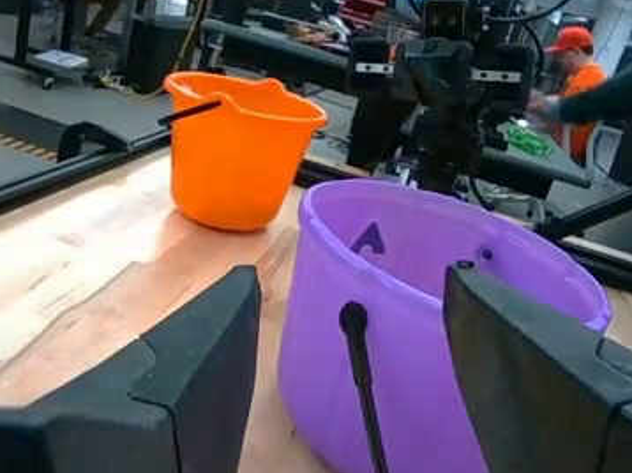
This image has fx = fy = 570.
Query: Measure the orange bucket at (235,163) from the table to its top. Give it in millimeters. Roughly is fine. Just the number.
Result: 134
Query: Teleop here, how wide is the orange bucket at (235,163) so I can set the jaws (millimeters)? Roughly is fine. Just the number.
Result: 130
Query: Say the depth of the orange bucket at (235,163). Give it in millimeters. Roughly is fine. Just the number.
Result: 537
